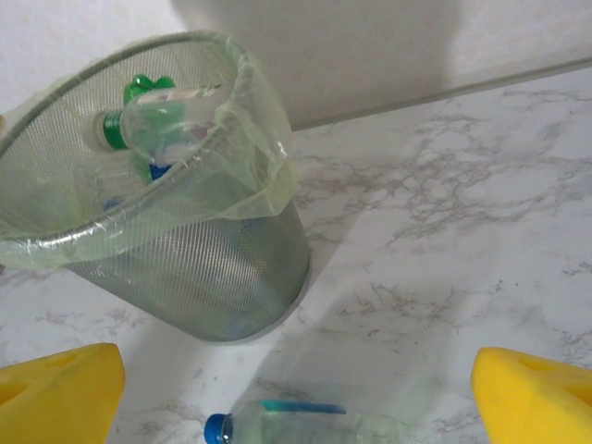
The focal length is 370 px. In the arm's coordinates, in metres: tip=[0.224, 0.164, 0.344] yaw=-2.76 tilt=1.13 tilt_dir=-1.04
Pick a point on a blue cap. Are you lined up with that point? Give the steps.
Blue cap: at (215, 425)
Going straight down, the gripper lands: below the picture
Error right in the picture: about -0.182 m
Error up in the picture: about 0.042 m
Picture right, in the arm's axes = (cos(yaw), sin(yaw)) = (cos(-2.76), sin(-2.76)) = (-0.928, -0.372)
Picture up, in the arm's axes = (-sin(yaw), cos(yaw)) = (0.372, -0.928)
Move = error right * picture right + error up * picture up = -0.182 * (-0.928, -0.372) + 0.042 * (0.372, -0.928) = (0.185, 0.029) m
Goal = tip + move = (0.224, 0.164) + (0.185, 0.029) = (0.409, 0.193) m
Length of the move = sqrt(0.185^2 + 0.029^2) = 0.187 m
Lined up (within 0.02 m)? 0.187 >= 0.02, so no
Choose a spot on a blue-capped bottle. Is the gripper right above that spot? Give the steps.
Blue-capped bottle: at (264, 421)
Going straight down, the gripper lands: below the picture
Error right in the picture: about -0.144 m
Error up in the picture: about 0.051 m
Picture right, in the arm's axes = (cos(yaw), sin(yaw)) = (cos(-2.76), sin(-2.76)) = (-0.928, -0.372)
Picture up, in the arm's axes = (-sin(yaw), cos(yaw)) = (0.372, -0.928)
Move = error right * picture right + error up * picture up = -0.144 * (-0.928, -0.372) + 0.051 * (0.372, -0.928) = (0.153, 0.006) m
Goal = tip + move = (0.224, 0.164) + (0.153, 0.006) = (0.377, 0.170) m
Length of the move = sqrt(0.153^2 + 0.006^2) = 0.153 m
Lined up (within 0.02 m)? 0.153 >= 0.02, so no
